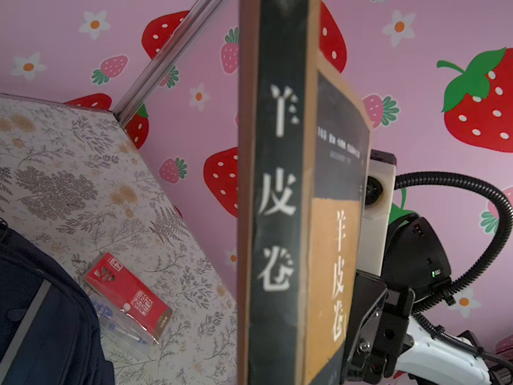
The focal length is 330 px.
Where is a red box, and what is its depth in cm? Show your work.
Location: (115, 282)
Edges: (94, 264), (165, 326)
Size in pixels = sqrt((165 - 94)^2 + (326 - 264)^2) = 94 px
Real size: about 16.1 cm
Distance = focal length * real size / size in pixels = 330 * 16.1 / 94 = 56.5 cm
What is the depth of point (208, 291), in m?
0.764
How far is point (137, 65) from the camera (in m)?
0.810
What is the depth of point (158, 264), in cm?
68.8
